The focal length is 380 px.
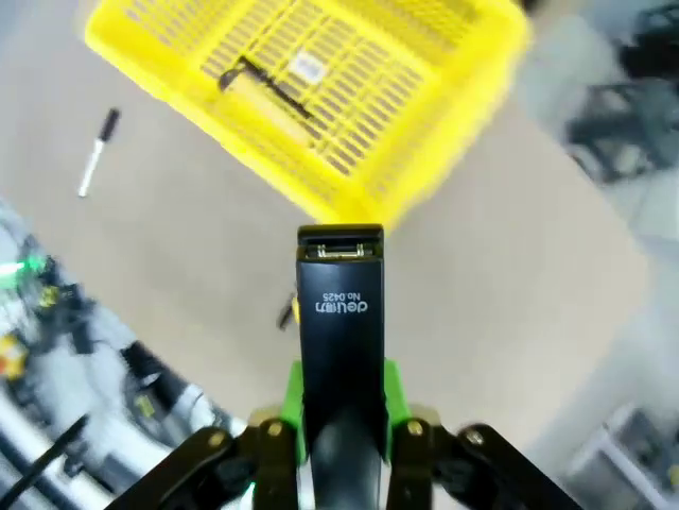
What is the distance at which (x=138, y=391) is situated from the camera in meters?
0.64

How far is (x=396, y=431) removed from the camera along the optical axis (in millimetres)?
99

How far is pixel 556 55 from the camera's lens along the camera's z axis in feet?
4.19

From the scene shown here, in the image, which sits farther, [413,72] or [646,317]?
[646,317]

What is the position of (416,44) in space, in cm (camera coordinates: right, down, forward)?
(9.1, -26.3, 40.1)

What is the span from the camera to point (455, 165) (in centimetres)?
46.4

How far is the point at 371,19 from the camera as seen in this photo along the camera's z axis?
0.41m

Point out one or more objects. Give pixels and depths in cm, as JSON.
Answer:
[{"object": "thin black pen", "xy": [270, 85], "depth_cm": 44.1}, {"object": "long black stapler", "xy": [340, 319], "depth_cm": 11.2}]

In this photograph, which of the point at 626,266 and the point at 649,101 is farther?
the point at 649,101

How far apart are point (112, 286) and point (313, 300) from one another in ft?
1.66

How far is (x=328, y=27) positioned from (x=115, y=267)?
443 mm

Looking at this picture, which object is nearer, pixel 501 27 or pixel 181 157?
pixel 501 27

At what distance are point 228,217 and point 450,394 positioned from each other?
1.294ft

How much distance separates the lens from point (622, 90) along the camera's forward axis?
42.62 inches

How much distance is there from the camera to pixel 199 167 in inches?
18.41

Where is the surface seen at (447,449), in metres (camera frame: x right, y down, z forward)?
(0.030, 0.051, 0.095)

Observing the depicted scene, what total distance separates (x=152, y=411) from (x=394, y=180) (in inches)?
24.34

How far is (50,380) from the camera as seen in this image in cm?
68.6
